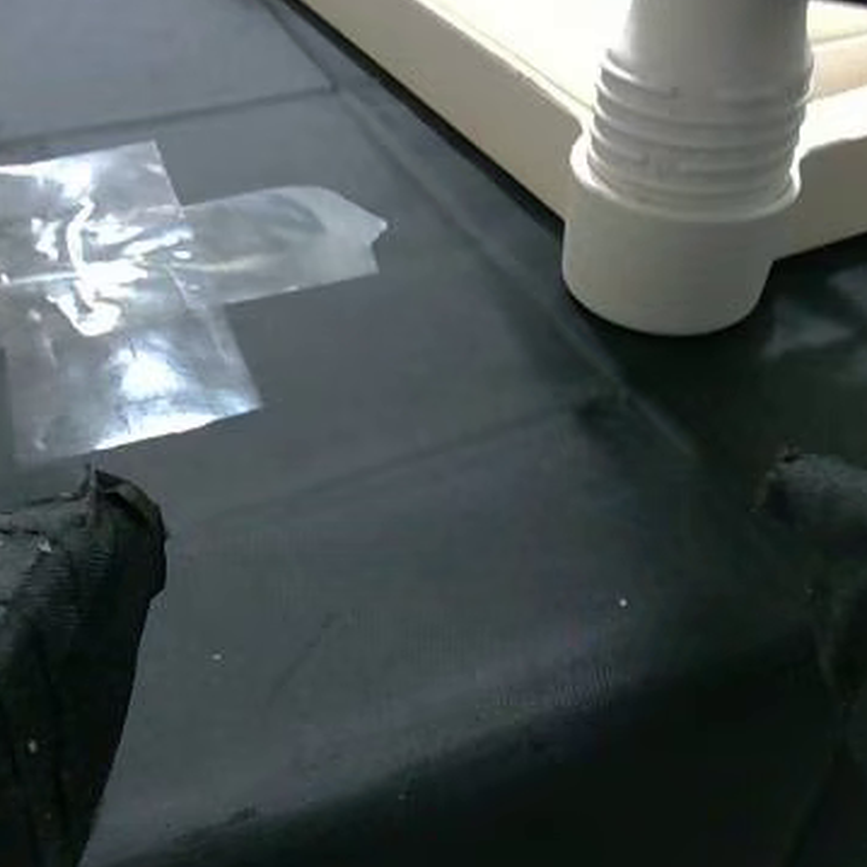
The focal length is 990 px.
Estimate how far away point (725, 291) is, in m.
0.231
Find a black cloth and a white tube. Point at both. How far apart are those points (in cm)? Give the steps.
Black cloth: at (486, 728), depth ≈ 16.3 cm
White tube: at (684, 150), depth ≈ 21.4 cm
Difference in the image plane ≈ 11.9 cm
Depth difference = 21.4 - 16.3 = 5.1 cm
Total distance = sqrt(difference in the image plane^2 + depth difference^2) = sqrt(11.9^2 + 5.1^2) = 12.9 cm
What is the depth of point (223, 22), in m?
0.407
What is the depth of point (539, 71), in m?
0.286
